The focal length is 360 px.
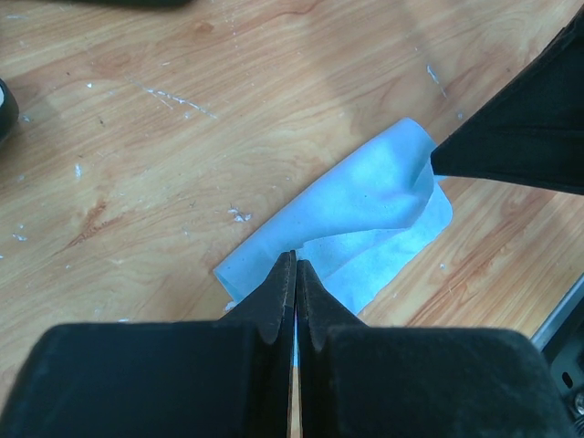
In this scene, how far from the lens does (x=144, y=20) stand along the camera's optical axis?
0.567ft

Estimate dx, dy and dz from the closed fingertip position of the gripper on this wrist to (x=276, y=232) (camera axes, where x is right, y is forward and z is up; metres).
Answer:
(-0.010, 0.023, 0.014)

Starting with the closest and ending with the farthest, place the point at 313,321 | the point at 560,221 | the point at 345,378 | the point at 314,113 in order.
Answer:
the point at 345,378
the point at 313,321
the point at 314,113
the point at 560,221

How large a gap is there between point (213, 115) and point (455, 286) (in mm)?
170

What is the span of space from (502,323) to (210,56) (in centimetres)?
23.4

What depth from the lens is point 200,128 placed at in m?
0.175

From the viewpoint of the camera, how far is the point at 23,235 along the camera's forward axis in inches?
5.70

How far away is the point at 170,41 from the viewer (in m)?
0.176

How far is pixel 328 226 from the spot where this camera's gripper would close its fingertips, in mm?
38

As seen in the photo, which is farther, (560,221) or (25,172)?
(560,221)

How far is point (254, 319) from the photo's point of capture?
8.3cm

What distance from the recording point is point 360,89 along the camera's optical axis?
211 millimetres

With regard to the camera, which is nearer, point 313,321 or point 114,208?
point 313,321

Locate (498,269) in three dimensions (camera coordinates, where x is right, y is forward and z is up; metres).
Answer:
(0.130, 0.229, -0.031)

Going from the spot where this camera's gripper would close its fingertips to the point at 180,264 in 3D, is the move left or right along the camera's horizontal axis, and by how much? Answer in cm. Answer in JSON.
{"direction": "left", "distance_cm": 5.3}

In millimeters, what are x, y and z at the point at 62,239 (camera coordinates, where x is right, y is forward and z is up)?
(-99, 149, -7)

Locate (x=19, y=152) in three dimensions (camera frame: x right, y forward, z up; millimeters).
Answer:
(-117, 148, 29)

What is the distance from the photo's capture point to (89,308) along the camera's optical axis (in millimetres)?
149

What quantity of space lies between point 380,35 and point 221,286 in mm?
180

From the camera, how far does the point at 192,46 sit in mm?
179

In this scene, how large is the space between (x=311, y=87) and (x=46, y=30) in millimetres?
128

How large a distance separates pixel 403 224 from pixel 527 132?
2.86 inches

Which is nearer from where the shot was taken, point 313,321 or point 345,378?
point 345,378

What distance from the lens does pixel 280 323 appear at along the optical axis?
0.263 feet

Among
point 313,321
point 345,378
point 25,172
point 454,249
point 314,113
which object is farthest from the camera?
point 454,249

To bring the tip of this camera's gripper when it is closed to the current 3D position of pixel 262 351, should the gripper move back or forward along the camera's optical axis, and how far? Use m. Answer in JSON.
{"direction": "back", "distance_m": 0.108}

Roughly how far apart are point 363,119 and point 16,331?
19.5cm
